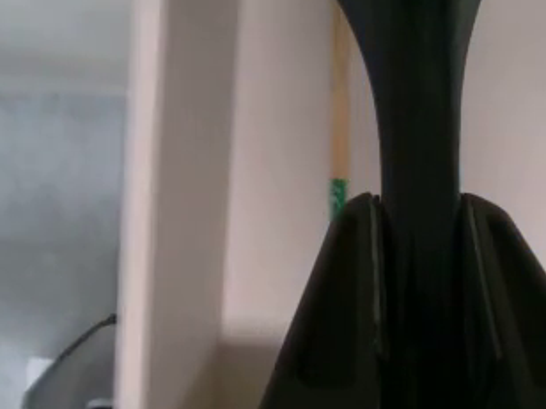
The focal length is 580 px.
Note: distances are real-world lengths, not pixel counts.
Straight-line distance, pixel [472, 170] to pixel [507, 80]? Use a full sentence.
The straight-line distance between pixel [472, 170] and pixel [507, 80] is 8.1 cm.
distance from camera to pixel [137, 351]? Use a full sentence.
The camera is separated from pixel [137, 351] by 39.3 cm.
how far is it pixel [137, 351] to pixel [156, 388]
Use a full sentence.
distance from pixel [137, 351] to pixel [156, 388] is roughly 3.5 cm
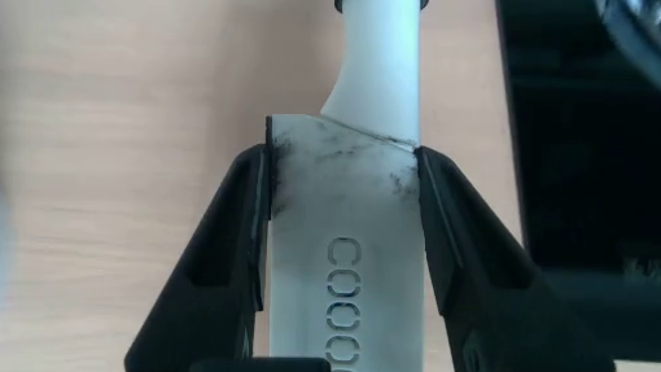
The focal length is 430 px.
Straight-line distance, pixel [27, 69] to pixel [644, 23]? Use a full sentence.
The straight-line distance between pixel [27, 69] and pixel [644, 23] is 45.6 cm.
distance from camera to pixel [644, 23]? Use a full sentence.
The camera is separated from pixel [644, 23] by 30.8 cm.
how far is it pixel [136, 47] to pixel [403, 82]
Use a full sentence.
distance from pixel [136, 47] to pixel [403, 82] is roughly 25.5 cm
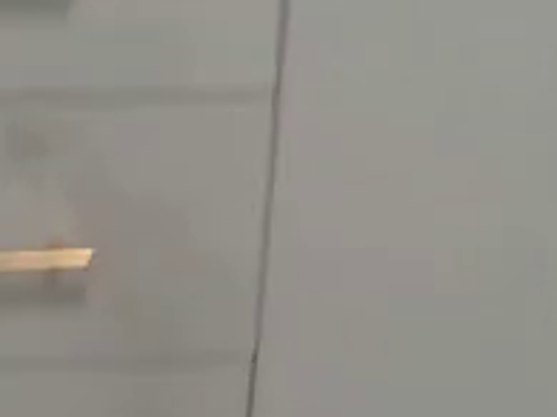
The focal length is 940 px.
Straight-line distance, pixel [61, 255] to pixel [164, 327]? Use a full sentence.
The straight-line distance between pixel [61, 255] and pixel [164, 327] is 10.7 cm.
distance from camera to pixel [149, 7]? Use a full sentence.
The camera is separated from pixel [149, 7] by 59.9 cm.
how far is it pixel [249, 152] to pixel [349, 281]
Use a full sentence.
distance from pixel [249, 152] to pixel [349, 281] is roughly 14.2 cm
